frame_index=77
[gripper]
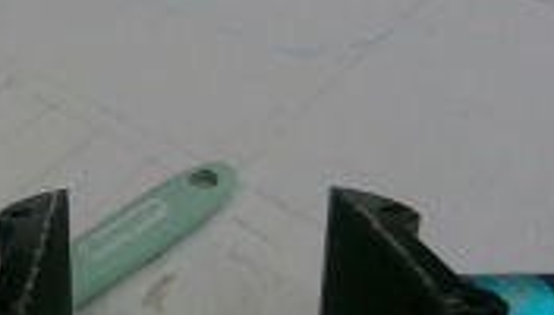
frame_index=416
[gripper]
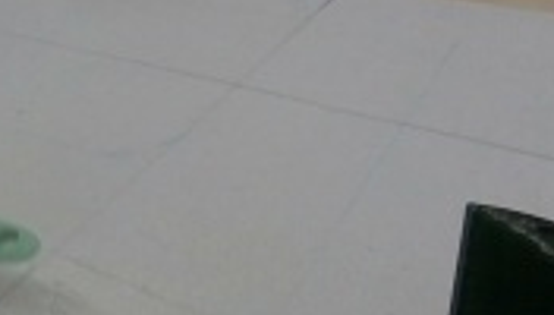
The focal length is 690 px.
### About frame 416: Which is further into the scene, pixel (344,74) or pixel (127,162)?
Pixel (344,74) is farther.

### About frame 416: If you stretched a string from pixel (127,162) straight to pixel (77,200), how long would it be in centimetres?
They're about 2.8 cm apart.

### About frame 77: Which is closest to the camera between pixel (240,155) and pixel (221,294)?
Pixel (221,294), I think.

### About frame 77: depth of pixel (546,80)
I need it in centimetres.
21.6 cm, roughly.

